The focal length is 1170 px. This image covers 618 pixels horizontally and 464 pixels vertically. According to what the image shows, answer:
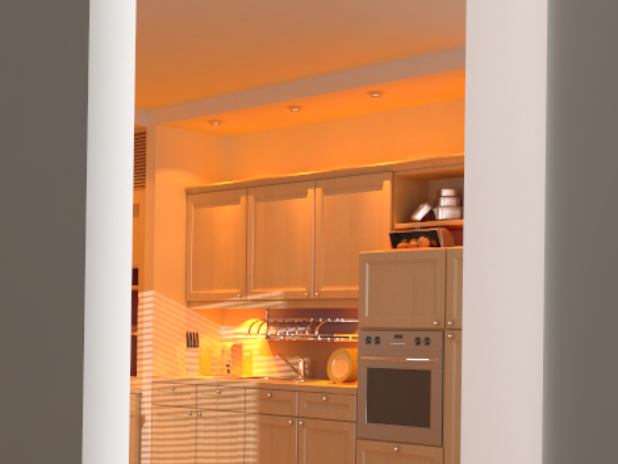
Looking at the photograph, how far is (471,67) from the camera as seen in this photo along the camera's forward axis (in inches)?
122

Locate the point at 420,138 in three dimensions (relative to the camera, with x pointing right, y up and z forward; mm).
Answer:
(652, 544, 6905)

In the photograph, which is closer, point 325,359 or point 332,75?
point 332,75

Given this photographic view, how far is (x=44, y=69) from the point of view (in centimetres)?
216

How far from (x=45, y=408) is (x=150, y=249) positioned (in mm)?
5608

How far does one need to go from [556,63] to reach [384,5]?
2355mm

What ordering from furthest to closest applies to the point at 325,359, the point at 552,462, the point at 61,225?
the point at 325,359 → the point at 552,462 → the point at 61,225

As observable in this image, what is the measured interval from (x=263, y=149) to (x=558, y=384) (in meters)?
5.11

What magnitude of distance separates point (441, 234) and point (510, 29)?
326 cm

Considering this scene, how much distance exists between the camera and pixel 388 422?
614cm

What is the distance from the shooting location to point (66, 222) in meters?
2.08

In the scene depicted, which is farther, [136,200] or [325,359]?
[136,200]

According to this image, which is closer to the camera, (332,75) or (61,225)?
(61,225)

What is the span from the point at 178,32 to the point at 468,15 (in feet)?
9.35

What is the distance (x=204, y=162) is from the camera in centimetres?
799

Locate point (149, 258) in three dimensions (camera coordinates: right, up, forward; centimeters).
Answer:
(-105, -17, 767)

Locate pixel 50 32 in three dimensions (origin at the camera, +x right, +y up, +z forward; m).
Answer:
(-0.47, 0.36, 2.15)

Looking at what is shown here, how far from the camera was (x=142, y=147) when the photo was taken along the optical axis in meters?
7.88

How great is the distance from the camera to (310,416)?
21.4 feet

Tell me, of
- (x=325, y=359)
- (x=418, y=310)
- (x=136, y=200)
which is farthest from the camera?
(x=136, y=200)

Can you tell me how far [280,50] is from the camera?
6.08m

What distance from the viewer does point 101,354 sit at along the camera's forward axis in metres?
2.04

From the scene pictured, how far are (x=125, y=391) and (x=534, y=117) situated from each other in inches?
54.1
